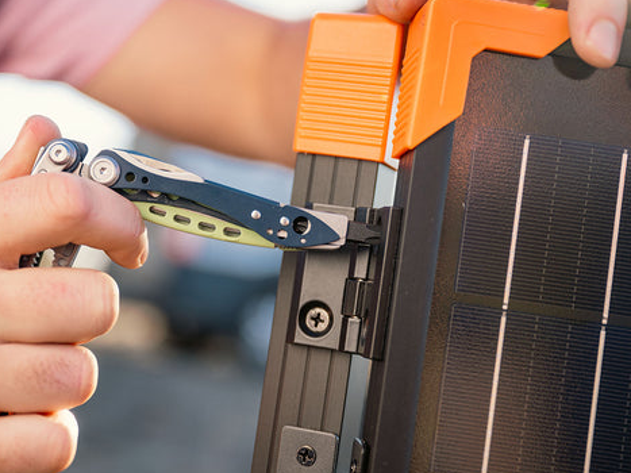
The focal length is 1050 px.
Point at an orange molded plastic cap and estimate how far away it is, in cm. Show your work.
Pixel: (456, 54)
Endpoints: (392, 146), (534, 6)
Size in the image = sqrt((534 - 392)^2 + (146 - 6)^2) = 199 px
Real size ≈ 7.0 cm
Distance = focal length * real size / size in the image = 1050 * 7.0 / 199 = 36.9 cm
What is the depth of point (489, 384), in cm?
36.2
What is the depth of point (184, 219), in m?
0.367
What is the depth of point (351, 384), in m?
0.392
